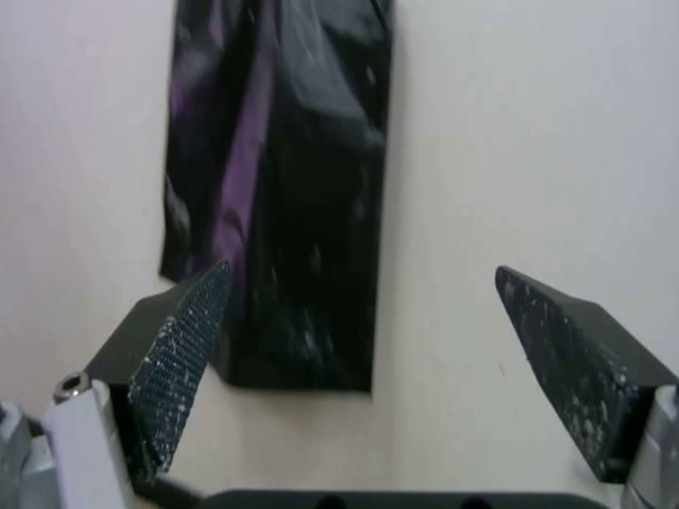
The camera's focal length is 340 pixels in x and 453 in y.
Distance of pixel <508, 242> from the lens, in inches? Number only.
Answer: 17.5
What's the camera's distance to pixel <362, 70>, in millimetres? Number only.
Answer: 365
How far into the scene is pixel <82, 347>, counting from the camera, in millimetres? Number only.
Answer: 706
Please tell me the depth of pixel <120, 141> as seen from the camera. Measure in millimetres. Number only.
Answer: 568
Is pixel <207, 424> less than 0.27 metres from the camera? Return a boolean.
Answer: False
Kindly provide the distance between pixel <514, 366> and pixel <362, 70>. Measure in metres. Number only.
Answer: 0.345
